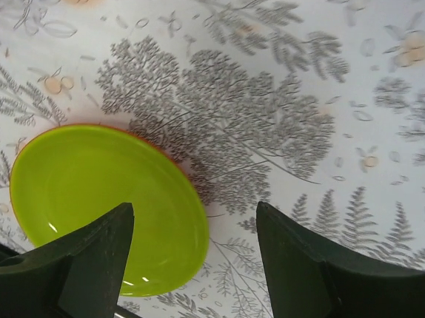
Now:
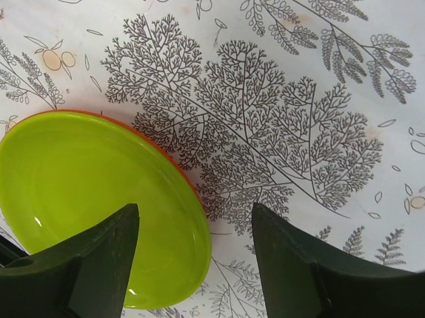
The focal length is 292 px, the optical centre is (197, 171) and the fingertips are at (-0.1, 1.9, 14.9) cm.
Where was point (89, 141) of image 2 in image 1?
[92, 149]
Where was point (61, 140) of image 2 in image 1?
[68, 152]
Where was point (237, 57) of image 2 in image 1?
[207, 63]
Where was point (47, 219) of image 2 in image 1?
[62, 225]
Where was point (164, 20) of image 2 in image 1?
[144, 41]
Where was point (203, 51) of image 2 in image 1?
[179, 61]
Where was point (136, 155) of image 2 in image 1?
[134, 155]
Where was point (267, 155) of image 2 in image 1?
[243, 140]
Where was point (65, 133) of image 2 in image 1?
[71, 145]
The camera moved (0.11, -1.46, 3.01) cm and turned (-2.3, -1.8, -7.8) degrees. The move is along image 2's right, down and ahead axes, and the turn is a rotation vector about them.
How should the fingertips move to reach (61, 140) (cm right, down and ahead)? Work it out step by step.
Same point in image 1: (68, 152)
Lens distortion: small
With the camera's turn undone = (68, 152) rotated by (2.3, 1.8, 7.8) degrees = (83, 124)
Shift in x = 83 − 61 = 22 px
Pixels from centre = 83 − 197 = -114 px
Depth = (focal length × move right − pixels from centre × move ahead) ÷ shift = (292 × 0.11 − (-114) × 3.01) ÷ 22 = (32.12 − (-343.14)) ÷ 22 = 375.26 ÷ 22 = 17.1 cm
Right of the camera = (x − centre x) × depth ÷ focal length = (61 − 197) × 17.1 ÷ 292 = -8.0 cm
Down from the camera = (y − centre y) × depth ÷ focal length = (140 − 171) × 17.1 ÷ 292 = -1.8 cm
From the fingertips = (right, down, depth) − fingertips = (-8.0, -1.8, 17.1) − (-0.1, 1.9, 14.9) = (-7.9, -3.7, 2.2) cm
Is that point where the fingertips would close? no
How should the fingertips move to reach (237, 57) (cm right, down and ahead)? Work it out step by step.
Same point in image 1: (207, 63)
Lens distortion: small
With the camera's turn undone = (207, 63) rotated by (2.3, 1.8, 7.8) degrees = (232, 52)
Shift in x = 232 − 237 = -5 px, too small to triangulate
Depth by eye ≈ 14.0 cm
Right of the camera = (x − centre x) × depth ÷ focal length = (237 − 197) × 14.0 ÷ 292 = 1.9 cm
Down from the camera = (y − centre y) × depth ÷ focal length = (57 − 171) × 14.0 ÷ 292 = -5.5 cm
From the fingertips = (right, down, depth) − fingertips = (1.9, -5.5, 14.0) − (-0.1, 1.9, 14.9) = (2.0, -7.4, -0.9) cm
Is that point where the fingertips would close? no
